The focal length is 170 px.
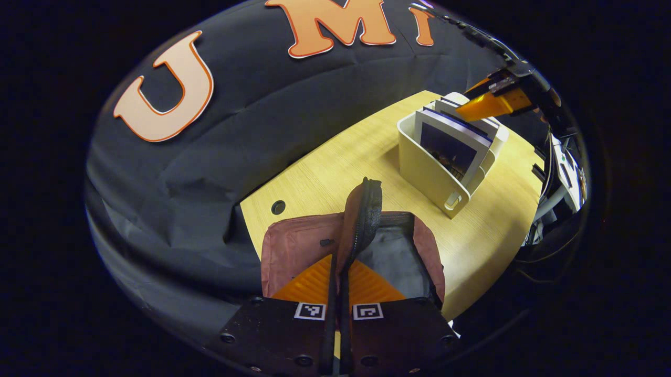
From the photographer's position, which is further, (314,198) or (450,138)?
(314,198)

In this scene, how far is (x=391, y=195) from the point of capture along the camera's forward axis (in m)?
0.46

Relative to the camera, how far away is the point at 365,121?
654 mm

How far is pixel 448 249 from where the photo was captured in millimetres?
331

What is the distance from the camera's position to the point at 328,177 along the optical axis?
0.55 metres

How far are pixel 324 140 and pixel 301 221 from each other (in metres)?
0.37

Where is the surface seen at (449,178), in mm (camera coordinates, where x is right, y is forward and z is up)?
(233, 288, 25)

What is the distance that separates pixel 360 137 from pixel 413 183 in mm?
291

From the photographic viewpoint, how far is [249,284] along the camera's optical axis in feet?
1.50

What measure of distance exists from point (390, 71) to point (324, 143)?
1.423 ft

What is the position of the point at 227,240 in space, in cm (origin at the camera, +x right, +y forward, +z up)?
(-37.0, 46.4, -20.3)

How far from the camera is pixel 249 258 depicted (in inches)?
18.52

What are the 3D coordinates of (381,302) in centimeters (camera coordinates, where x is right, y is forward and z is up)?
(2.4, 6.5, -6.6)

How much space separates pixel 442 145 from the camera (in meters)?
0.29

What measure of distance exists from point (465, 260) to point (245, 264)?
2.212ft

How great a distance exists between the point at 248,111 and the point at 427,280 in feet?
1.93

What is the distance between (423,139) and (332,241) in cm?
33.0

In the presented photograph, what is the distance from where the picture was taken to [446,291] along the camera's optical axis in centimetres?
27.2

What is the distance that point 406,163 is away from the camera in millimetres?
413

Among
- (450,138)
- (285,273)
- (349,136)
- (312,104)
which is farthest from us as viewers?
(349,136)

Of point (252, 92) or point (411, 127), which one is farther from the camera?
point (411, 127)

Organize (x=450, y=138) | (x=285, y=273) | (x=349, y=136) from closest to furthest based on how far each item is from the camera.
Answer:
(x=450, y=138) < (x=285, y=273) < (x=349, y=136)

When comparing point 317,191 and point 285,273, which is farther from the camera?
point 317,191
